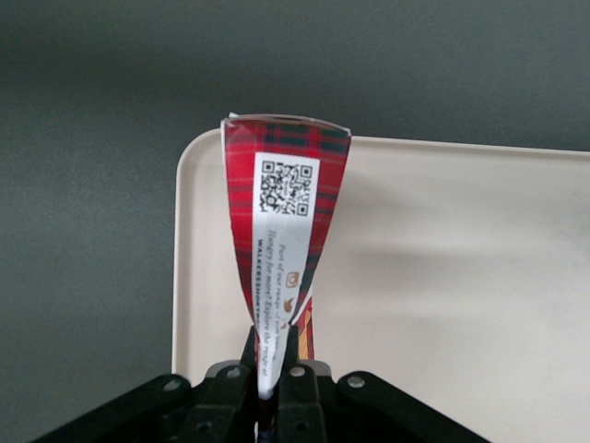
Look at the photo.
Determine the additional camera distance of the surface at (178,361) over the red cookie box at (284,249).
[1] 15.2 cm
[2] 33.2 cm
[1] 15.2 cm

